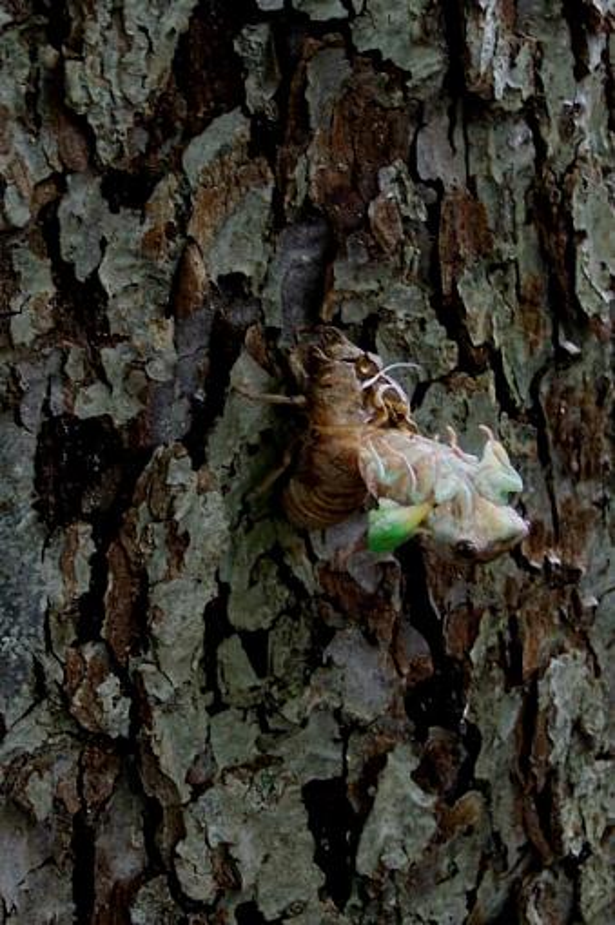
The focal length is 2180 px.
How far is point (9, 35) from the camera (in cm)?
32.6
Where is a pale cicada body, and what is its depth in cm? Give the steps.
Location: (441, 494)
Opposite edges: (360, 467), (527, 525)
Size in pixels = sqrt((527 - 360)^2 + (525 - 467)^2) = 177 px
Actual size ≈ 2.6 cm
Distance = focal length * actual size / size in pixels = 2180 * 2.6 / 177 = 32.0 cm
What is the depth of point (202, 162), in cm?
34.1
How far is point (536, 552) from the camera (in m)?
0.393
